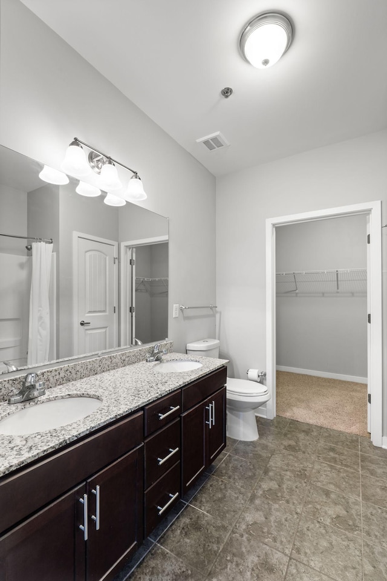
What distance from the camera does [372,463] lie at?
204 cm

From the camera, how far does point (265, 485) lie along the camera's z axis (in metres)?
1.81

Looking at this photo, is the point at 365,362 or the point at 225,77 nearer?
the point at 225,77

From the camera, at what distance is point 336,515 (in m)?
1.55

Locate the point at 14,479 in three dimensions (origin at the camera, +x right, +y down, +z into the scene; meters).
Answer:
(-0.50, 0.53, 0.76)

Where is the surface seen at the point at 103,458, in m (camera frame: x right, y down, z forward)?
(-0.34, 0.64, 1.02)

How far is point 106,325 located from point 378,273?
223 centimetres

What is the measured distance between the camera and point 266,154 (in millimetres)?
2684

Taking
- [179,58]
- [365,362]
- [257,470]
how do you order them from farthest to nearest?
[365,362], [257,470], [179,58]

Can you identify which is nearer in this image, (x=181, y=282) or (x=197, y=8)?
(x=197, y=8)

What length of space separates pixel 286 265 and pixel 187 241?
8.05ft

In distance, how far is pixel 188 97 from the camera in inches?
76.5

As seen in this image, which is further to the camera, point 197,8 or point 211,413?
point 211,413

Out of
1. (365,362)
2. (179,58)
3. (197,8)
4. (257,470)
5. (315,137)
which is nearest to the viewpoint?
(197,8)

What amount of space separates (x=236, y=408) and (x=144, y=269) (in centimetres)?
146

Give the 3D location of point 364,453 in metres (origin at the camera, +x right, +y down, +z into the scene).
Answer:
(1.39, 1.32, 2.17)

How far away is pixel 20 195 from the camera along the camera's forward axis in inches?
51.1

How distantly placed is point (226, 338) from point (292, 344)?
187 cm

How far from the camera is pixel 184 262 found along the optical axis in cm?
255

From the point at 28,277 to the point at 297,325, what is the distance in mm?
3970

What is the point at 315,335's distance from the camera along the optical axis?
13.8 ft

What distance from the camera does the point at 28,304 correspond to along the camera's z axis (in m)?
1.34

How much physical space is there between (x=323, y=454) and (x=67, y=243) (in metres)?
2.46
